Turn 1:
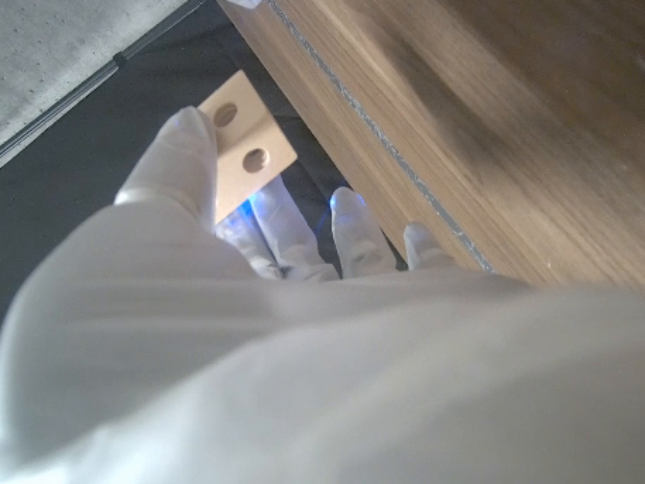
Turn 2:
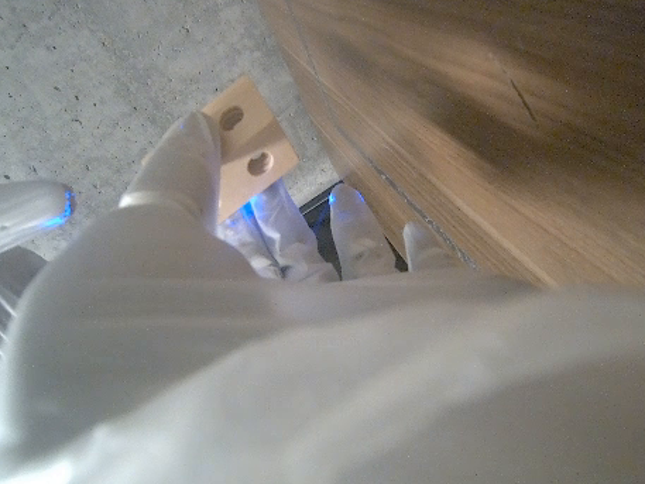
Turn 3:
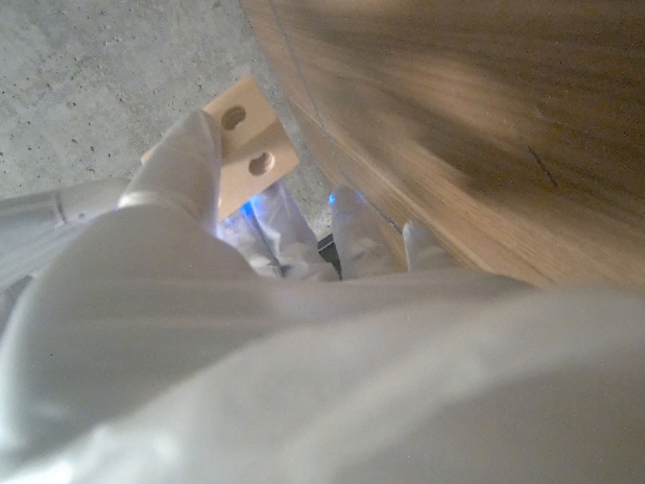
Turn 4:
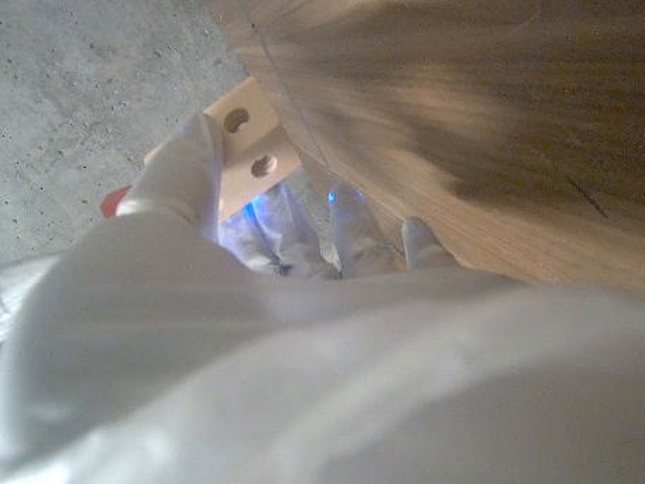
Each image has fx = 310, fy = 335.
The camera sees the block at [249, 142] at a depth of 0.136 metres.
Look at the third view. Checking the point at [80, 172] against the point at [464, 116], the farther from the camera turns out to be the point at [80, 172].
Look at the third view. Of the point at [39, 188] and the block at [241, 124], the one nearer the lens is the block at [241, 124].
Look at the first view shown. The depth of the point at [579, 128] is 0.127 metres.
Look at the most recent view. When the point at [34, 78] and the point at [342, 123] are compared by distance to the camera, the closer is the point at [342, 123].
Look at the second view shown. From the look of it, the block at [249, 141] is 0.153 metres from the camera.
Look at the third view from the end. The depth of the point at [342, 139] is 0.570 metres.
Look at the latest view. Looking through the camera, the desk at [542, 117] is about 0.128 metres away.
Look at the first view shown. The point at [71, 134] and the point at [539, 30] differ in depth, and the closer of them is the point at [539, 30].
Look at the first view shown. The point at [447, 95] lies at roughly 0.187 metres from the camera.
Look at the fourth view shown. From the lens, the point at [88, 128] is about 0.539 metres away.
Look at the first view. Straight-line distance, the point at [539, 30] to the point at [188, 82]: 0.732 metres.
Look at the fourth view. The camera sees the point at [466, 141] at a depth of 0.176 metres.
